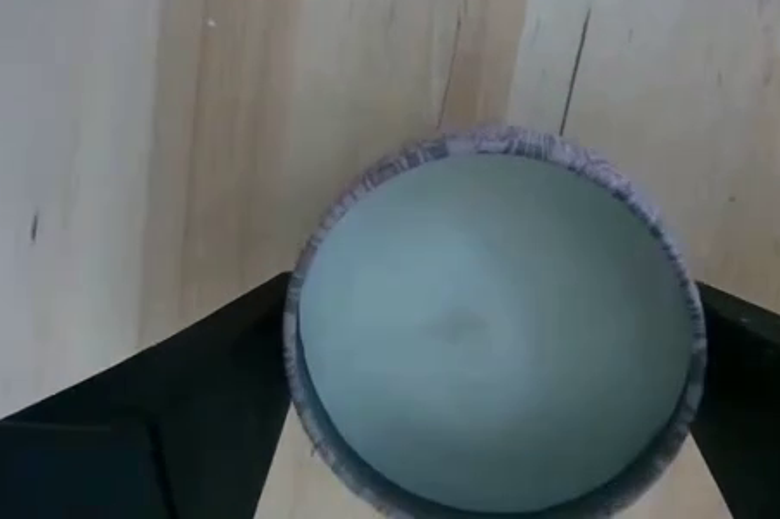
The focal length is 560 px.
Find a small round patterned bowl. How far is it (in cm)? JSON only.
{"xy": [492, 328], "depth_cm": 9.1}
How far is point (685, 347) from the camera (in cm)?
8.2
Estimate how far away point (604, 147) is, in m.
0.105
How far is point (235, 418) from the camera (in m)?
0.077
